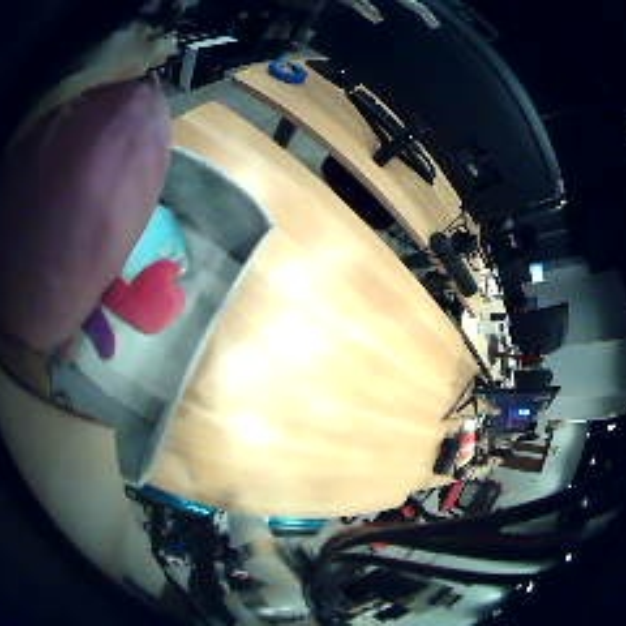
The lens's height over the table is 35 cm.
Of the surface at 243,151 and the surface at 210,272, the surface at 210,272 is higher.
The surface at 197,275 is 2 cm above the table.
